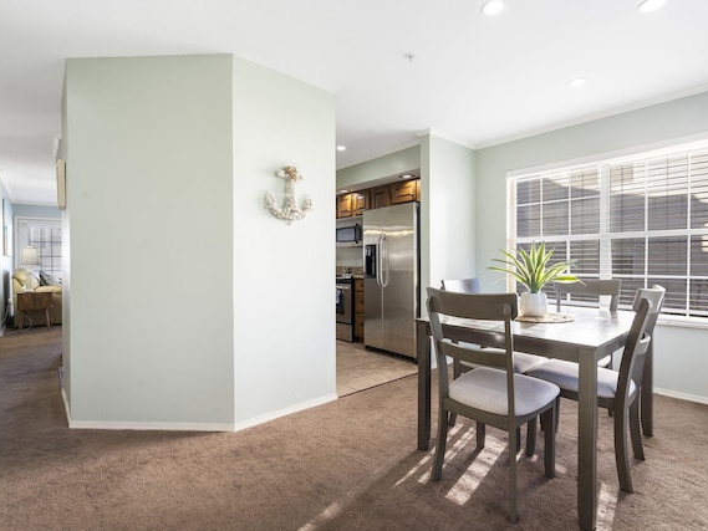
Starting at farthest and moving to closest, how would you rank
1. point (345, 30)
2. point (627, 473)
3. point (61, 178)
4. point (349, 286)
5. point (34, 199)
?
1. point (34, 199)
2. point (349, 286)
3. point (61, 178)
4. point (345, 30)
5. point (627, 473)

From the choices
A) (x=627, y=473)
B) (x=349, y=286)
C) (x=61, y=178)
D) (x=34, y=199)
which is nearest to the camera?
(x=627, y=473)

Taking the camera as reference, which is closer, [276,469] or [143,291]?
[276,469]

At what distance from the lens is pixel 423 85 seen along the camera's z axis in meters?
3.03

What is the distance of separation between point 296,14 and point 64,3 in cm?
122

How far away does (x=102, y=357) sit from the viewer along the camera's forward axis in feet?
8.68

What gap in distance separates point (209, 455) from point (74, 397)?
3.63 ft

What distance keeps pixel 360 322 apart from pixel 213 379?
2.92 m

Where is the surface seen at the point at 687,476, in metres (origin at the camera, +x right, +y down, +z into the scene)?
(1.74, 1.10, 1.96)

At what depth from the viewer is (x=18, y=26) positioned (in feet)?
7.55

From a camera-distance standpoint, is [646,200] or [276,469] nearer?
[276,469]

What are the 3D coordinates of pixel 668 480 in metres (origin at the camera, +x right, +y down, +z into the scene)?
(1.61, 1.10, 1.93)

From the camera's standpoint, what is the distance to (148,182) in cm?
263

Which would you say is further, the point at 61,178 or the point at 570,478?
the point at 61,178

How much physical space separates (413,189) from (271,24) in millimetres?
2773

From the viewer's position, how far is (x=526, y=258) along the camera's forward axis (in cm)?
238

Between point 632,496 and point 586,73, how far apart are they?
108 inches

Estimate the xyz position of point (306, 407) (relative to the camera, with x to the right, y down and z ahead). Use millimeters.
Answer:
(-362, 1095, 2998)

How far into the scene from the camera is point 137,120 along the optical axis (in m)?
2.63

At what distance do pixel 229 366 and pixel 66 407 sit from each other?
1.42 metres

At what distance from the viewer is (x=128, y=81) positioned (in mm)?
2629

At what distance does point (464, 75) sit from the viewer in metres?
2.86

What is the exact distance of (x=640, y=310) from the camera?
1762 millimetres
